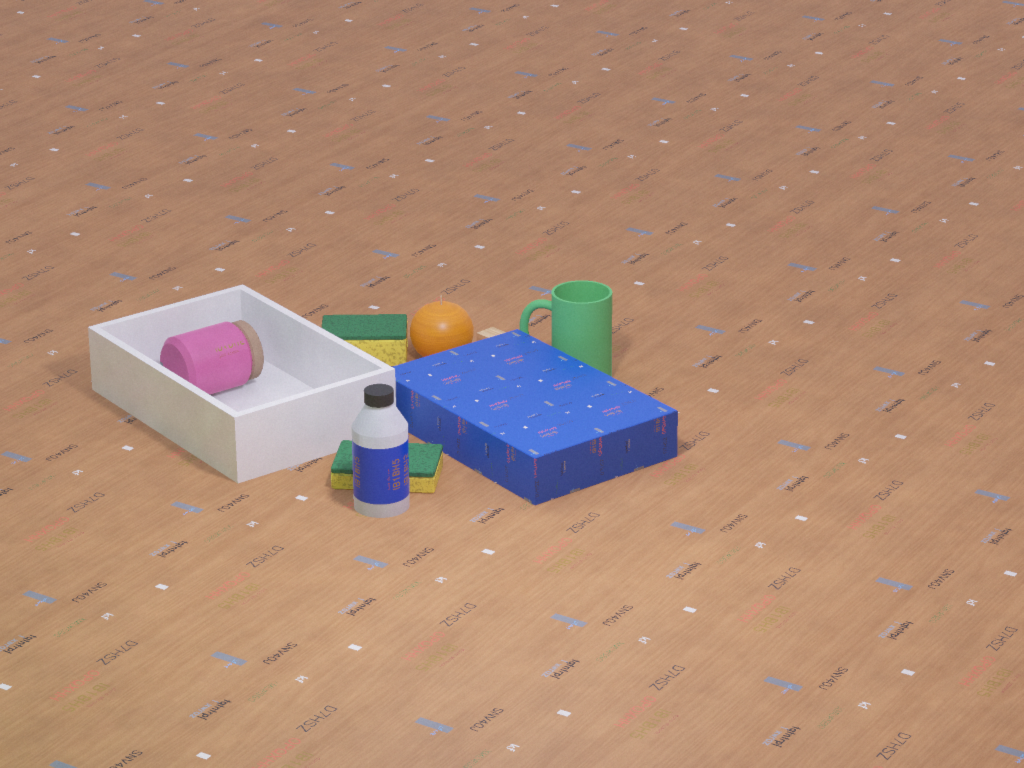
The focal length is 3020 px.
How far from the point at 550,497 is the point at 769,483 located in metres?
0.229

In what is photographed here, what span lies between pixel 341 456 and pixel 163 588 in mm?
291

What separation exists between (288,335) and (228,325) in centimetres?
7.3

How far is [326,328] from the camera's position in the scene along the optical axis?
11.111 ft

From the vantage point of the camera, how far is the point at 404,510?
10.009ft

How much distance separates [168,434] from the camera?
10.542 ft

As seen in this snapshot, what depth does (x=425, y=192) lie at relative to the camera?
3896mm

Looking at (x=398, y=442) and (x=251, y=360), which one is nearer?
(x=398, y=442)

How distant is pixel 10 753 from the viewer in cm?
262.7

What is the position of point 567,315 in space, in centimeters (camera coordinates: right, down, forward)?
(6.1, -7.5, 329.2)

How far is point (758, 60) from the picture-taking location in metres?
4.388

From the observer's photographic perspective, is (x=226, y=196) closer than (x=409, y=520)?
No

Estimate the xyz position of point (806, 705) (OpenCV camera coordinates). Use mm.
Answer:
(263, 287, 2693)

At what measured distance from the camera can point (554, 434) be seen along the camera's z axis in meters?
3.091

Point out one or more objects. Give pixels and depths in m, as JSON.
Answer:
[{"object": "bottle", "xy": [380, 455], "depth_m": 3.012}, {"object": "jar", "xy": [215, 356], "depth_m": 3.272}]

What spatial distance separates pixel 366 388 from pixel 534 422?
20.0cm

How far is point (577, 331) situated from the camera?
10.813 feet

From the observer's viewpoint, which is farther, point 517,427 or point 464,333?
point 464,333
